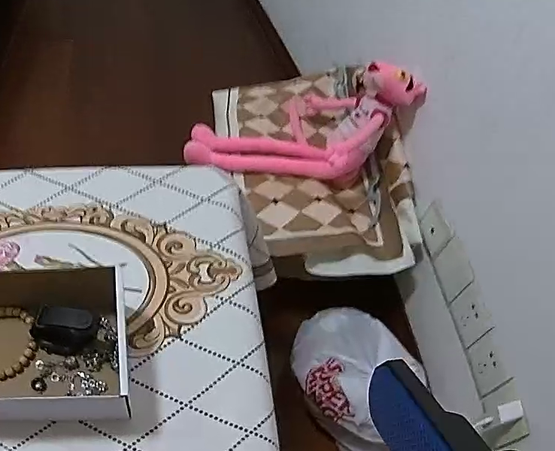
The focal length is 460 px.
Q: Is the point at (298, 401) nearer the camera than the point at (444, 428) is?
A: no
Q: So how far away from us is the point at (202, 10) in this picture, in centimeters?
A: approx. 176.6 cm
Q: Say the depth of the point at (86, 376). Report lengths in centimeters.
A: approx. 36.8 cm
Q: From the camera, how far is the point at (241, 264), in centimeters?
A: approx. 48.2 cm
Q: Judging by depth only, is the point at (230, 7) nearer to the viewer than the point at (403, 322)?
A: no
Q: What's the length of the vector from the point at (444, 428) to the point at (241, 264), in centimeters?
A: approx. 40.5 cm
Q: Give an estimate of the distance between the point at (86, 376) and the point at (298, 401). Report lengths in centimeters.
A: approx. 55.1 cm
